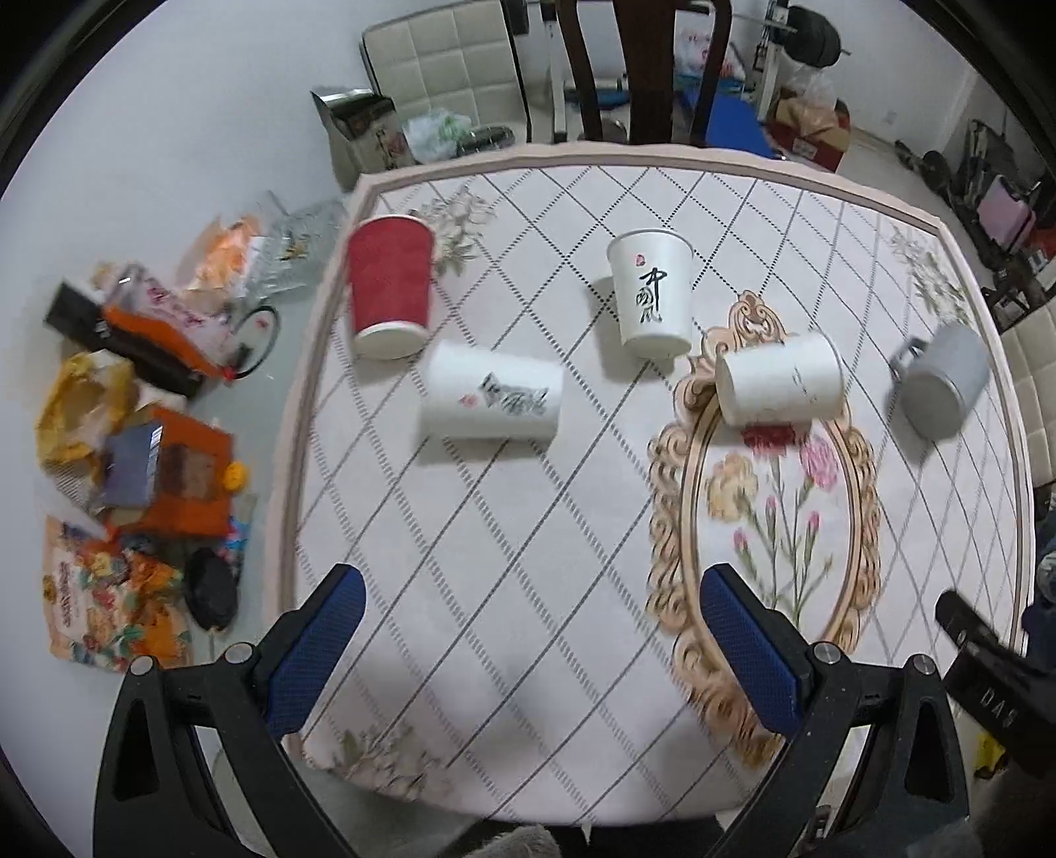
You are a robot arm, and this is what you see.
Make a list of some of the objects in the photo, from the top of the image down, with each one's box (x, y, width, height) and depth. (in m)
1. clear plastic bag: [404, 109, 68, 55]; 0.786 m
2. clear plastic bag: [247, 198, 99, 101]; 0.410 m
3. red paper cup: [346, 215, 88, 144]; 0.301 m
4. white paper cup: [607, 229, 85, 129]; 0.269 m
5. white paper cup: [715, 333, 129, 94]; 0.233 m
6. white paper cup: [422, 341, 142, 99]; 0.262 m

